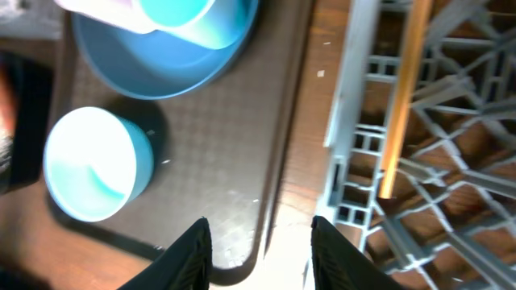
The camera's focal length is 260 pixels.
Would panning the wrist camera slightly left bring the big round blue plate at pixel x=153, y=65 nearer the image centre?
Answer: yes
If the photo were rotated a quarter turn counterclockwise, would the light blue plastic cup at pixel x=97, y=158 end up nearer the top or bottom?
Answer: bottom
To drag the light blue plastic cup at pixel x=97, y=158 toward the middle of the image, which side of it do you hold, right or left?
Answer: right
